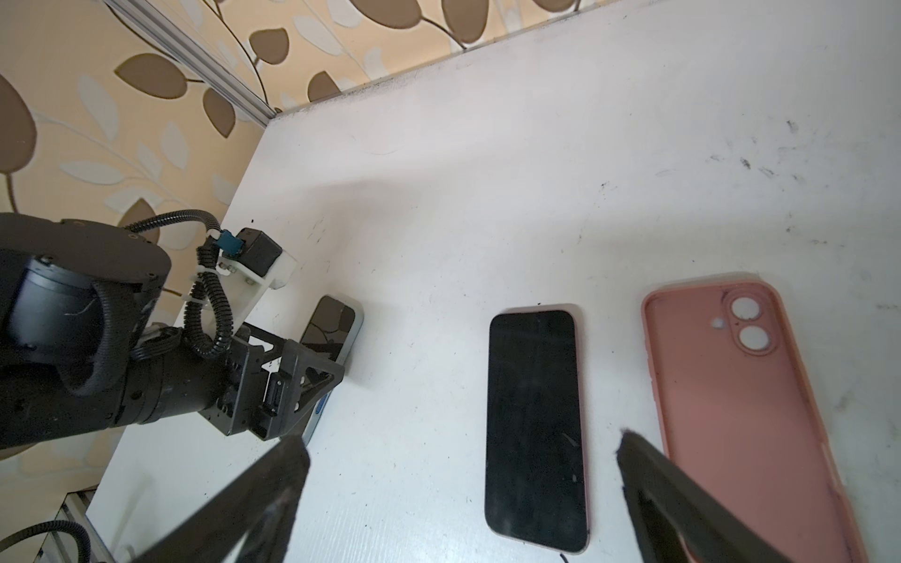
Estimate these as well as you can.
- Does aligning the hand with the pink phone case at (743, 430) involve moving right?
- yes
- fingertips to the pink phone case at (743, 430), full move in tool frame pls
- 6.4 inches right, 2.7 inches down and 2.5 inches forward
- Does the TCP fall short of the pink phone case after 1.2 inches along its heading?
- yes
